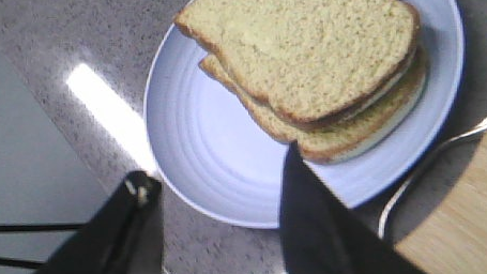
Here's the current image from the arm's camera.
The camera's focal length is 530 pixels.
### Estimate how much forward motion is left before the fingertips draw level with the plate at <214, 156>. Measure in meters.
0.229 m.

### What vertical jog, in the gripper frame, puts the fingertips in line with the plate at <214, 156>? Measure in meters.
Down: 0.124 m.

